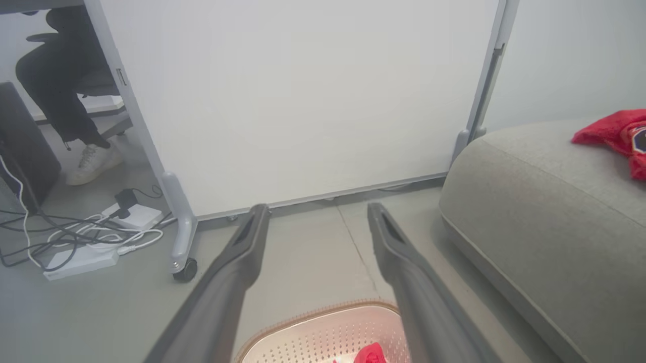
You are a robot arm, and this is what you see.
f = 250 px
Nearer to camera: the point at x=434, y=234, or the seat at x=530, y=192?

The seat at x=530, y=192

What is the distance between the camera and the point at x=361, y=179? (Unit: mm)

851 millimetres

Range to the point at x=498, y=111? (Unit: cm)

84.8 centimetres

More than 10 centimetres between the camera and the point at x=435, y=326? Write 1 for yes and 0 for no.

0

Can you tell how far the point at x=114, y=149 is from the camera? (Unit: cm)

127.4 centimetres

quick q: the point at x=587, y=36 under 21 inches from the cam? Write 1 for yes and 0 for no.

0

